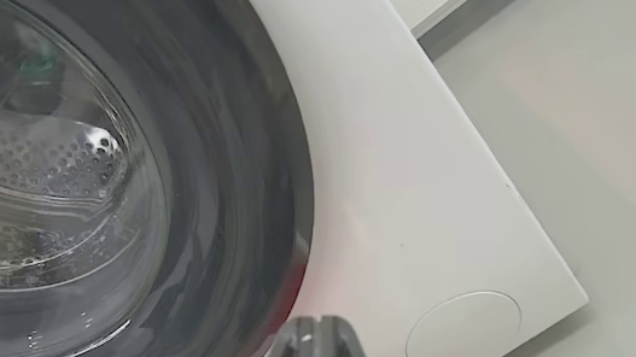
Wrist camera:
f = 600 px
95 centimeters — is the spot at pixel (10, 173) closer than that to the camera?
Yes
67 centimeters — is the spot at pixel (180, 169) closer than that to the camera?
Yes
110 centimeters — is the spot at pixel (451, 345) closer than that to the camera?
Yes
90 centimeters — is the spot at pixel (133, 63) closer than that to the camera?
Yes
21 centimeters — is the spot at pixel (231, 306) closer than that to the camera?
No
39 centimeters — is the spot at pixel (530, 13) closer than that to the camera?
No
